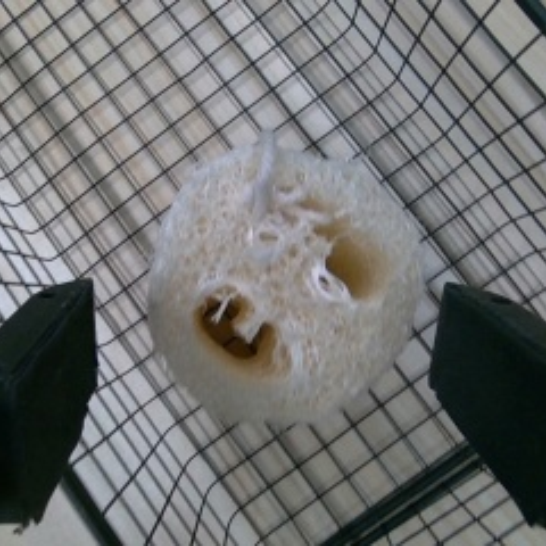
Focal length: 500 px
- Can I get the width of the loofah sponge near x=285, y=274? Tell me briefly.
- 0.057 meters
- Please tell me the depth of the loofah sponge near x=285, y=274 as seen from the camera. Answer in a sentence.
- It's roughly 0.106 meters from the lens.
